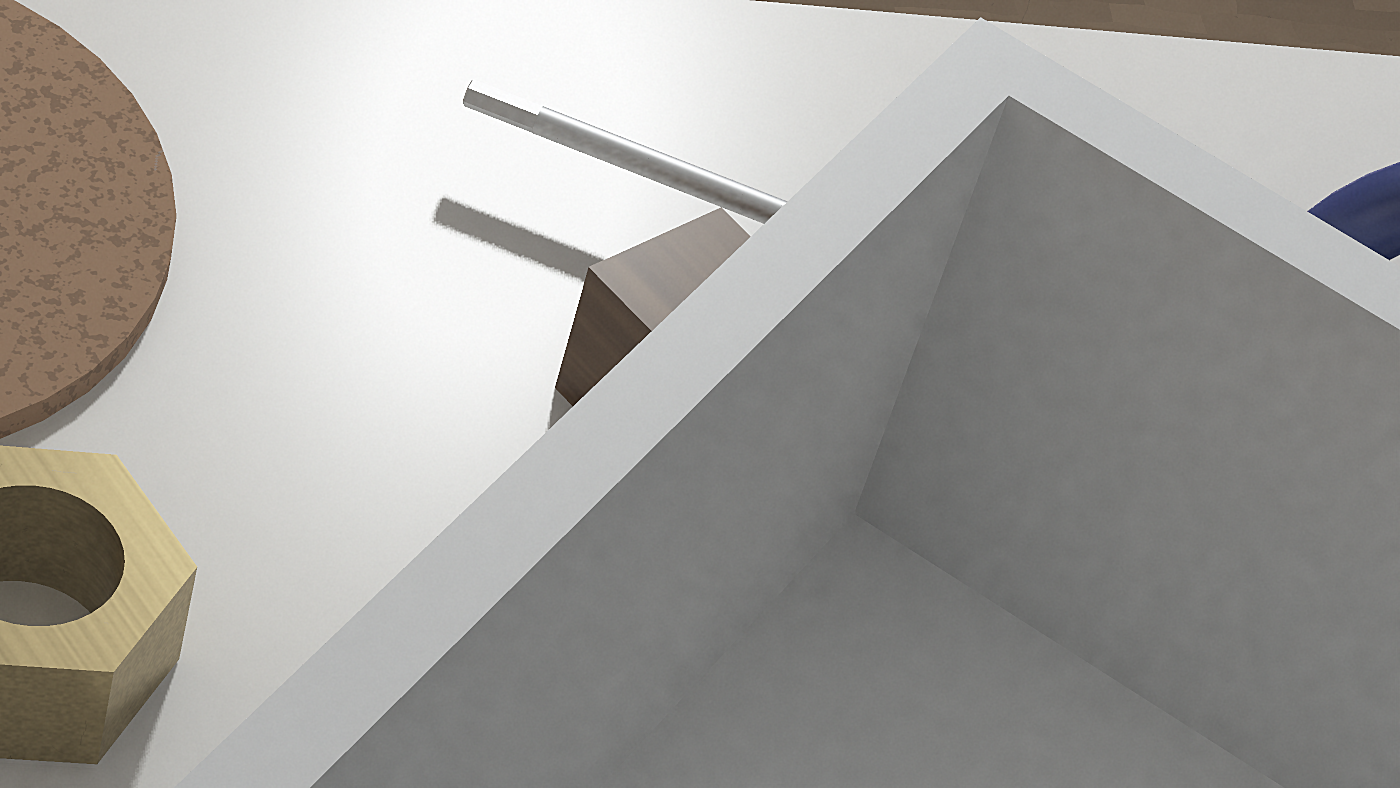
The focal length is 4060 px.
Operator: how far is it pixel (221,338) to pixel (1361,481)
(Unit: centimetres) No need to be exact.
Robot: 14
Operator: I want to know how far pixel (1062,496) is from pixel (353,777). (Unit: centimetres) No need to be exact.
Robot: 13
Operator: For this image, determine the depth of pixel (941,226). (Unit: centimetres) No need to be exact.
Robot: 46
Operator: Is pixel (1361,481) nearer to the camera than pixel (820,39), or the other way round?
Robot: pixel (1361,481)
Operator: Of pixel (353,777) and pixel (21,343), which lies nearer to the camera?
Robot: pixel (353,777)
